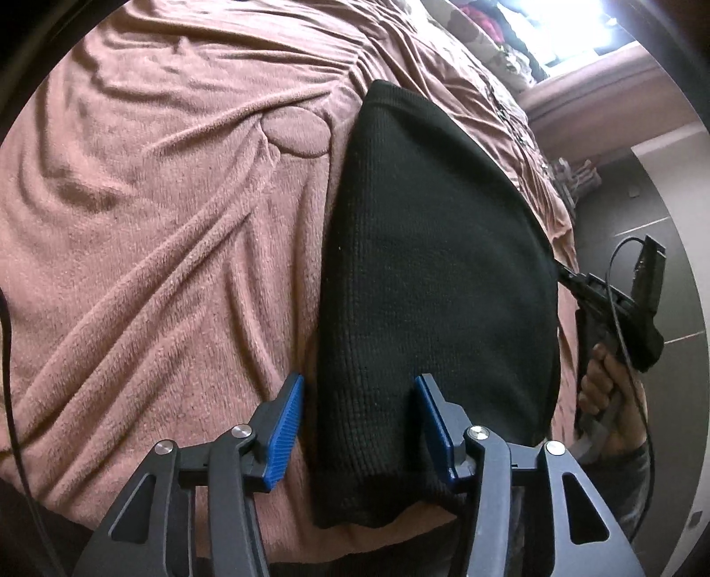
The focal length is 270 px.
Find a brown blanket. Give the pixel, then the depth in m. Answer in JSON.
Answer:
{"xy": [155, 221], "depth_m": 0.090}

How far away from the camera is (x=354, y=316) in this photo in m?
0.114

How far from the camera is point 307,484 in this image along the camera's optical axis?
10.3 cm

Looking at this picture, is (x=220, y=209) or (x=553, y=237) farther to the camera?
(x=553, y=237)

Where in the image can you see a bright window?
(554, 26)

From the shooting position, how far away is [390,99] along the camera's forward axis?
0.515 feet

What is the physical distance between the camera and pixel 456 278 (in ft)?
0.489

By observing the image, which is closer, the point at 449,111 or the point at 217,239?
the point at 217,239

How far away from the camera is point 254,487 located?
0.199ft

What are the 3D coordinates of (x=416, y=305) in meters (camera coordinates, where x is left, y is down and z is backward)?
(-0.029, -0.001, -0.132)

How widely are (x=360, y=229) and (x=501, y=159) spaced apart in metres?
0.443

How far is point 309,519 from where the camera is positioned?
0.098 metres

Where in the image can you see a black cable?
(6, 355)

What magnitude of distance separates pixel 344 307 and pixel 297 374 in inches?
1.36

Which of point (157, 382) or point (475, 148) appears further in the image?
point (475, 148)

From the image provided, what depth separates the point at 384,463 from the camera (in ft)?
0.320

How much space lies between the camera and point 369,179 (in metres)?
0.135

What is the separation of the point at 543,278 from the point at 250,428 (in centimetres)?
24.3

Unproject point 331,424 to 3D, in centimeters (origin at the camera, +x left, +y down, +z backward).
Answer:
(1.0, 4.7, -10.2)

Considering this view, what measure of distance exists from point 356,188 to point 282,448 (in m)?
0.123
